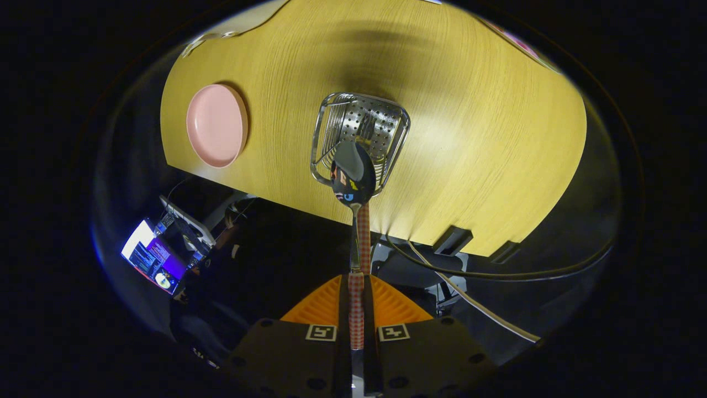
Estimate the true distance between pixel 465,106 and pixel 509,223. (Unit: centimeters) 28 cm.
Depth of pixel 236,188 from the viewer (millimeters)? 370 mm.
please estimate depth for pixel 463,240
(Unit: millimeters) 321 mm.
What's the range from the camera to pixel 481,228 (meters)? 0.31 m.
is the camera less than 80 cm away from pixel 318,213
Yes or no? Yes.
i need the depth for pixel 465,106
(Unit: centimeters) 17 cm.
